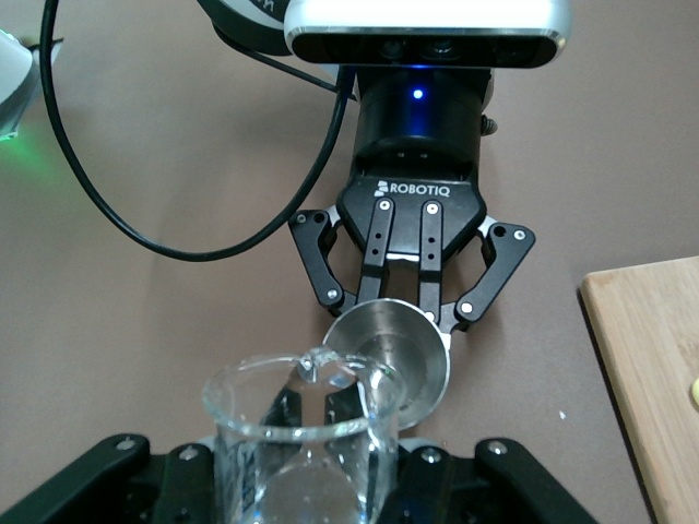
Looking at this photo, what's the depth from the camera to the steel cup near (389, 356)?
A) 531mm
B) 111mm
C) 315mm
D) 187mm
D
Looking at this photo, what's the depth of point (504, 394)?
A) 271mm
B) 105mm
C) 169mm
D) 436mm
A
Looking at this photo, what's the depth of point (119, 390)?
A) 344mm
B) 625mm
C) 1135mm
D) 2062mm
A
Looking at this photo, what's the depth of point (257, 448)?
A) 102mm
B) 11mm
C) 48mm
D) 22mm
A
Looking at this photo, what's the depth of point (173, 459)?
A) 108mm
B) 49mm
A
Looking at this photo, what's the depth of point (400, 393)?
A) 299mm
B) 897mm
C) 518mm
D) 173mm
D
